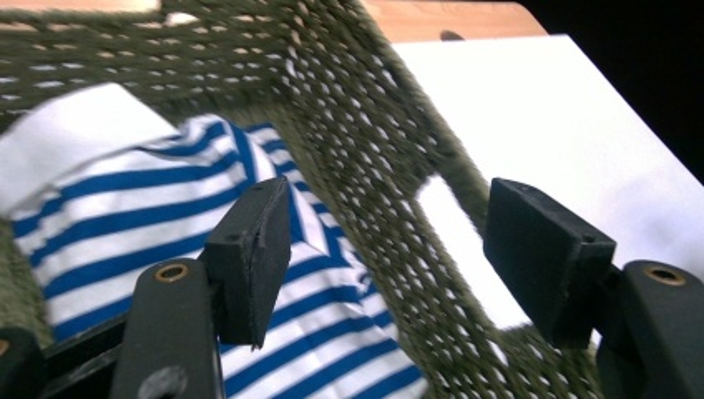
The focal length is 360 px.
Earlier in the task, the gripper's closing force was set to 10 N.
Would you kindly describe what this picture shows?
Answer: A blue-and-white striped cloth lies on a dark green open-weave mat with a plain white sheet-like surface nearby, seen past black gripper fingers.
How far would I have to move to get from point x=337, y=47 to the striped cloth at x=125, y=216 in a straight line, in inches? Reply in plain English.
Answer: Somewhere around 5.7 in.
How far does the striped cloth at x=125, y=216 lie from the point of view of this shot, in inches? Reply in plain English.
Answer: 6.5 in.
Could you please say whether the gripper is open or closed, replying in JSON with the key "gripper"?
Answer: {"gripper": "open"}
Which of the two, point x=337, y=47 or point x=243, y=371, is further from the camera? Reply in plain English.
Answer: Point x=337, y=47 is the more distant one.
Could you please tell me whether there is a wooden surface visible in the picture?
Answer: Yes, part of a light wooden surface is visible along the top.
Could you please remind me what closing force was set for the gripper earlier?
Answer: The gripper's closing force was set to 10 N.
